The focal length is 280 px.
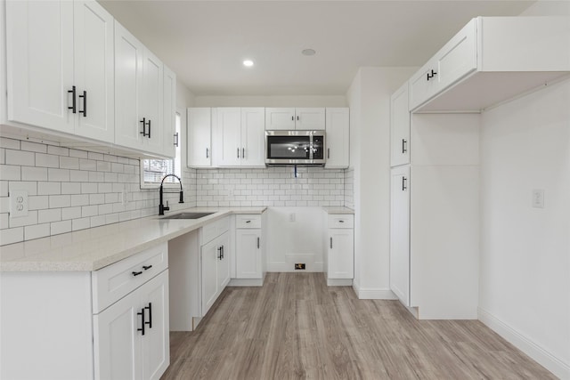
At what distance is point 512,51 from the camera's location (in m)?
1.68

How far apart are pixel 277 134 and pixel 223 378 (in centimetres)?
263

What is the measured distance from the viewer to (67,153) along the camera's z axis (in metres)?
1.76

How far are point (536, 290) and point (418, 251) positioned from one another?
0.83 meters

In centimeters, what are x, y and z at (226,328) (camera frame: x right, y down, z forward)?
(-50, 119, 244)

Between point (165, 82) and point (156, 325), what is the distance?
1.86 m

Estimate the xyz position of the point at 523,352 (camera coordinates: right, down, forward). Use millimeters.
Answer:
(1731, 1184, 2064)

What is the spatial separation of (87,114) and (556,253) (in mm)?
2909

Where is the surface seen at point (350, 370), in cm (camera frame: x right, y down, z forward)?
(43, 120, 188)

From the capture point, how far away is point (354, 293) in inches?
128

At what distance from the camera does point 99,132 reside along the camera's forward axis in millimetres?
1548

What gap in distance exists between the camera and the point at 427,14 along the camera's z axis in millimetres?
2154

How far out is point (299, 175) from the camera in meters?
4.08

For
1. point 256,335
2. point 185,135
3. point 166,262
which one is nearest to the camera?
point 166,262

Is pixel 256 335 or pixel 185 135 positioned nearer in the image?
pixel 256 335

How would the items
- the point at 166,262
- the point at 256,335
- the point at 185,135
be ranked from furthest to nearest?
the point at 185,135 > the point at 256,335 > the point at 166,262

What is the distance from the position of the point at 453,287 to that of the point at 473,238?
0.48 meters

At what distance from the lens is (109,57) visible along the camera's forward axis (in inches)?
64.7

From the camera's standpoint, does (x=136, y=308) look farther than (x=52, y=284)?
Yes

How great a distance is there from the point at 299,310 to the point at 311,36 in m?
2.54

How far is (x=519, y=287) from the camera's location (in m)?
2.13

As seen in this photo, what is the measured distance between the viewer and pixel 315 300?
10.00 feet
